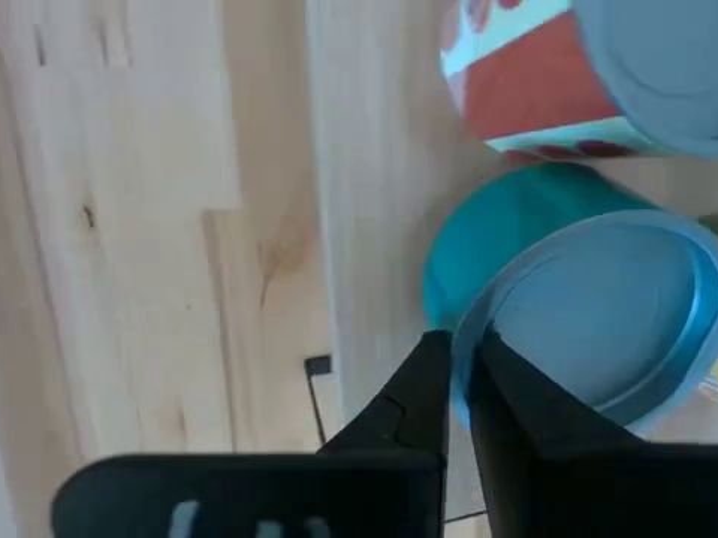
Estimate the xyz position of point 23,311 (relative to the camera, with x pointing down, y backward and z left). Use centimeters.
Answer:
(2.1, -25.3, 16.6)

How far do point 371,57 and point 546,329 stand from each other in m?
0.08

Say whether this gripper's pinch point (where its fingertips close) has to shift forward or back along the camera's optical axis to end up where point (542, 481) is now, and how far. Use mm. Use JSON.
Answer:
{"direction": "back", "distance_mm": 53}

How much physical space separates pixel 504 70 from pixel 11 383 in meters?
0.28

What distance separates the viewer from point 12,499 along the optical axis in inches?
10.54

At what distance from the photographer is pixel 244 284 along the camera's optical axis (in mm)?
272

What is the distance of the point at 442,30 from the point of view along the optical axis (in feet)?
0.40

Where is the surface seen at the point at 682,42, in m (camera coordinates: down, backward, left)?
(-0.039, -0.077, -0.056)

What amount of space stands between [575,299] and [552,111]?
44mm

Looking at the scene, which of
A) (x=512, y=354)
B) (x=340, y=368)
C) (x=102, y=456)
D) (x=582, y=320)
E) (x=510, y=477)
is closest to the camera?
(x=510, y=477)

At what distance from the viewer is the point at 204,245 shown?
0.26 meters

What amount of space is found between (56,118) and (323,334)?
171 millimetres

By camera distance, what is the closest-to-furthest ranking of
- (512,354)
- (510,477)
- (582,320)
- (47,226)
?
(510,477) < (512,354) < (582,320) < (47,226)

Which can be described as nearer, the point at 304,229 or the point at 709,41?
the point at 709,41

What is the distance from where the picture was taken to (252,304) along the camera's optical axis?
0.902 feet

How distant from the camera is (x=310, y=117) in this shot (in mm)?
262

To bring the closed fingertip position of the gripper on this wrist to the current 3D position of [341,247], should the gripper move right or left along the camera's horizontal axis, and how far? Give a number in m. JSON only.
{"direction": "left", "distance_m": 0.025}

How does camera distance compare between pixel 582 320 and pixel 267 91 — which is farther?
pixel 267 91

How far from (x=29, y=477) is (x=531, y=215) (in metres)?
0.29

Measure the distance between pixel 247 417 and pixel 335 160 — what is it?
0.679 ft

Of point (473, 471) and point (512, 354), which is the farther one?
point (473, 471)

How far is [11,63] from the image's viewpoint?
233mm

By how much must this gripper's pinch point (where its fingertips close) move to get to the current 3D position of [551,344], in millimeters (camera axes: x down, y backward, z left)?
(-1, -5, -26)

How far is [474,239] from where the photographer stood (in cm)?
10.9

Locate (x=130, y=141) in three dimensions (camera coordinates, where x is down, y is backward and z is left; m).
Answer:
(-0.063, -0.248, 0.112)

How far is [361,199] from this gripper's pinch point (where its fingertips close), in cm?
4.7

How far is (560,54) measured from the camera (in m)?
0.08
